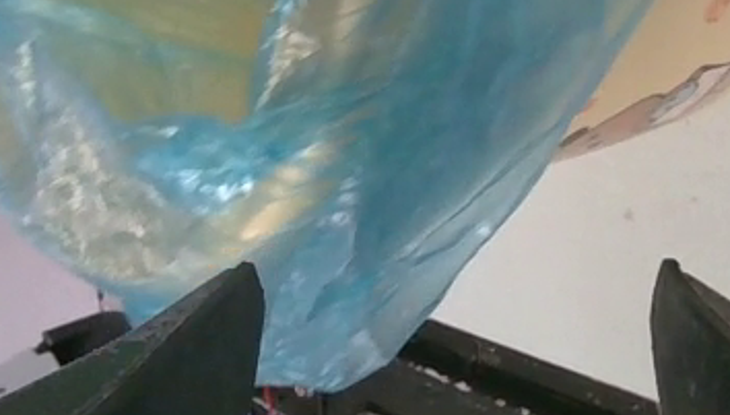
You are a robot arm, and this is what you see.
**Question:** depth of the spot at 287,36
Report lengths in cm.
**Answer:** 15.5

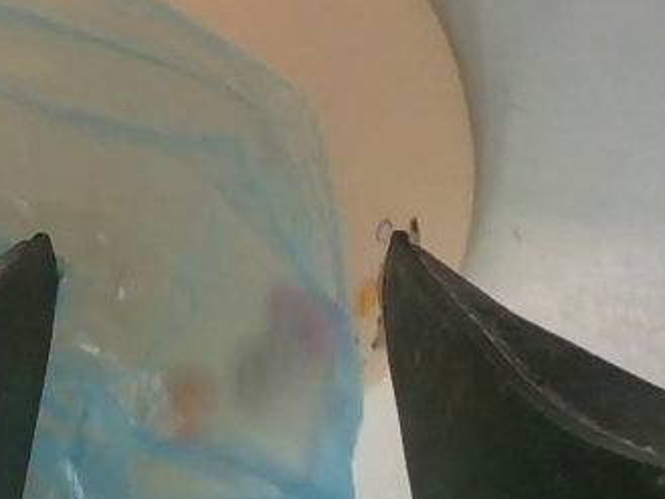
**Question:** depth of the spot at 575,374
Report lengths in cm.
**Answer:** 9.4

